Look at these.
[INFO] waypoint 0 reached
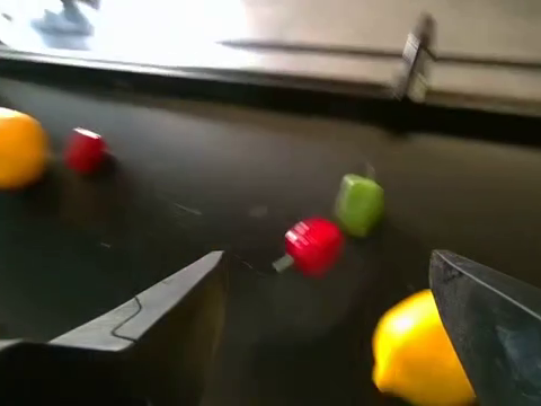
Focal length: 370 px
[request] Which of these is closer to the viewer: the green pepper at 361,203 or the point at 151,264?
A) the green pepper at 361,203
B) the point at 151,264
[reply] A)
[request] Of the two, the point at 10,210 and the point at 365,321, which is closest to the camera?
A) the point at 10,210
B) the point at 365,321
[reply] B)
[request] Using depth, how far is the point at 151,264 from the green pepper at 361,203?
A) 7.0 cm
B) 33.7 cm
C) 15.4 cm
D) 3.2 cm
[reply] C)
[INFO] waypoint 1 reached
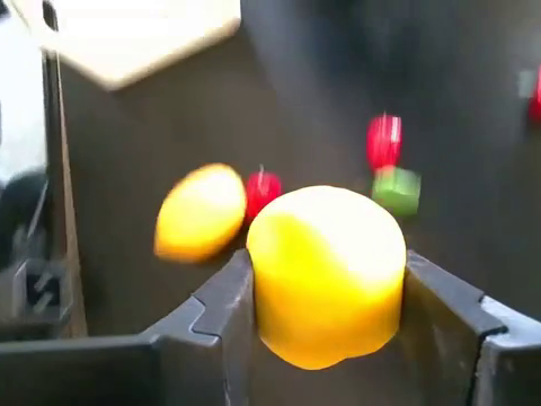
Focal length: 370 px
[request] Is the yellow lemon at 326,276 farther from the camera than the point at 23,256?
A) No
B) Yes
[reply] A)
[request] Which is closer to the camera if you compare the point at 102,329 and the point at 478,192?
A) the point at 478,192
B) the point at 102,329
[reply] A)
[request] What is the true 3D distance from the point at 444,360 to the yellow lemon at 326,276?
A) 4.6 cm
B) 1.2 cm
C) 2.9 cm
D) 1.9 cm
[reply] C)
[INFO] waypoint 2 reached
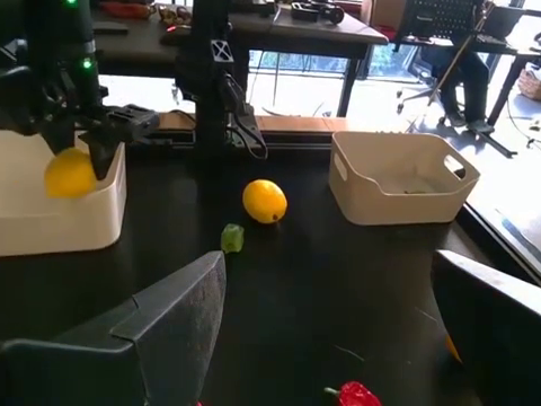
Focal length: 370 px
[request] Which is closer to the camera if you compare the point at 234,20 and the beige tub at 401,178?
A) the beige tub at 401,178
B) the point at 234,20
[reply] A)
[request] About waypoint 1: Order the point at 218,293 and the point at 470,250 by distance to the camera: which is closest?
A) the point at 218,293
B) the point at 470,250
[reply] A)
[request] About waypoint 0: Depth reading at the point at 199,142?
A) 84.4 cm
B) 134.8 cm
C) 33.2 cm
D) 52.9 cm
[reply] C)
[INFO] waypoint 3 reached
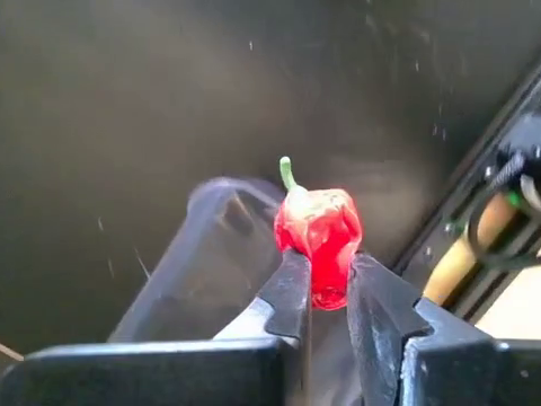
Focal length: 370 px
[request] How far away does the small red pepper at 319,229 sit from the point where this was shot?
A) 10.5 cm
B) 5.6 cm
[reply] A)
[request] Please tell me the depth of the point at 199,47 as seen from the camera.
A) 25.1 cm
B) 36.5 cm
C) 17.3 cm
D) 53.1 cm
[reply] A)
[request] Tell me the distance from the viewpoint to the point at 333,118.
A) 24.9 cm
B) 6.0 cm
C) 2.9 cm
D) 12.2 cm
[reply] A)
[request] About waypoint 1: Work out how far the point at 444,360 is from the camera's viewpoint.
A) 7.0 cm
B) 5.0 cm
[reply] A)
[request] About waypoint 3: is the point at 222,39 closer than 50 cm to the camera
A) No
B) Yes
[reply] B)
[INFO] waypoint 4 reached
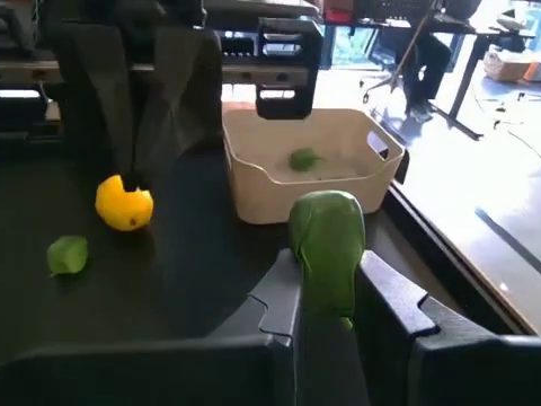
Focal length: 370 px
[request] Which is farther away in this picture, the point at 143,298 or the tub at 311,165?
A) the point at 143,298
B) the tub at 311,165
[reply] B)
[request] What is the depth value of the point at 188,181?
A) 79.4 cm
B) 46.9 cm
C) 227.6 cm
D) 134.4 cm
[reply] B)
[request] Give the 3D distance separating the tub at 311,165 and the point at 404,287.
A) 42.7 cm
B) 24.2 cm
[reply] A)
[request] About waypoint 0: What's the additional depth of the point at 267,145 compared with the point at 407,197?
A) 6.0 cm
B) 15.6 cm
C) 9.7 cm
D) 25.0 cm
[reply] A)
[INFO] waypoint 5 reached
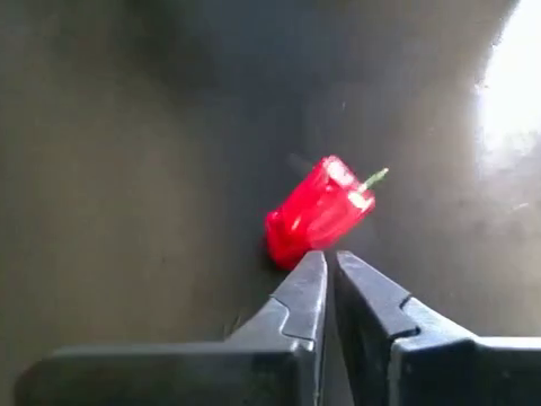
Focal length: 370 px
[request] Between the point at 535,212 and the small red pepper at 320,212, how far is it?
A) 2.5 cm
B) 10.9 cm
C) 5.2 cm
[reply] B)
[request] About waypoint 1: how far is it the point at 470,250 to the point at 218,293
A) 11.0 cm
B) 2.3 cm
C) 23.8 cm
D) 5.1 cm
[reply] C)
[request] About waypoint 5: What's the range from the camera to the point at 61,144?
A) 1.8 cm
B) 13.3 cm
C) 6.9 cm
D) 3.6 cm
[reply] B)
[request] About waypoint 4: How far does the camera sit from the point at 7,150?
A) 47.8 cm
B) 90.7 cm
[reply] A)
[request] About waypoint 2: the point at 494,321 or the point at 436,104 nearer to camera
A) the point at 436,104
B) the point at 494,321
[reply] B)
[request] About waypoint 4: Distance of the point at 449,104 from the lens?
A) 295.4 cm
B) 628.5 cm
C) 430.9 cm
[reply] A)
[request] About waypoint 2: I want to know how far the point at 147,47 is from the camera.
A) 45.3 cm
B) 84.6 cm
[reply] B)
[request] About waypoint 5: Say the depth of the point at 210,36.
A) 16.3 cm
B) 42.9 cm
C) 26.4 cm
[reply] A)
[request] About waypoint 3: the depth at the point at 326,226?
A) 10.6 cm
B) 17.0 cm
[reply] A)
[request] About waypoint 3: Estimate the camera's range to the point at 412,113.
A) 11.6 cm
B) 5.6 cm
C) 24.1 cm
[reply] C)
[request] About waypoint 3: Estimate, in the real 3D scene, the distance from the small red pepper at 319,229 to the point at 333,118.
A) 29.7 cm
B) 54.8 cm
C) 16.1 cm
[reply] C)
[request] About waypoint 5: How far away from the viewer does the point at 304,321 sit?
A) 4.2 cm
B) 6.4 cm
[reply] B)
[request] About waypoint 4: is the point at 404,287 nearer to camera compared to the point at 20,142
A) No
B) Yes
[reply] B)
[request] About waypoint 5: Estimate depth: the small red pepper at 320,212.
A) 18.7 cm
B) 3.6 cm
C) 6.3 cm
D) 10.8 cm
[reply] D)
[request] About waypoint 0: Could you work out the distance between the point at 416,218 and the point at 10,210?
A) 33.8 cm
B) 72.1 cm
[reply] A)
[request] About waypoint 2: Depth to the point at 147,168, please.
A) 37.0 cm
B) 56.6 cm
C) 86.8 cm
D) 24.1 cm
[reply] B)
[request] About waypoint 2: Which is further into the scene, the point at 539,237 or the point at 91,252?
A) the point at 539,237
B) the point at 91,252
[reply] A)
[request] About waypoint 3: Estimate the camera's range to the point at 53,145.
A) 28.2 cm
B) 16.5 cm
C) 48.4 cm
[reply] A)
